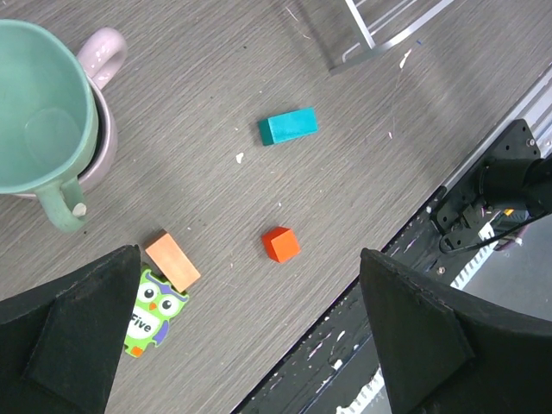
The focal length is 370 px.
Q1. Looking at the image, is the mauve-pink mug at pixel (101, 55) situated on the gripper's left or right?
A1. left

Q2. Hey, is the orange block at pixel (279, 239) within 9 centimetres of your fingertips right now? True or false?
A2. False

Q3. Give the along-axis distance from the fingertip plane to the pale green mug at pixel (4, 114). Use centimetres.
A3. 10.9

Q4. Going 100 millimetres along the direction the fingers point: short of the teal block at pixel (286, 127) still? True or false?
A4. True

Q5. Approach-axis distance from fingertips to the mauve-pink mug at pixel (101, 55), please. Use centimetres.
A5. 14.8

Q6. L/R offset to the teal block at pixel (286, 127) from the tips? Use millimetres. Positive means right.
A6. +32

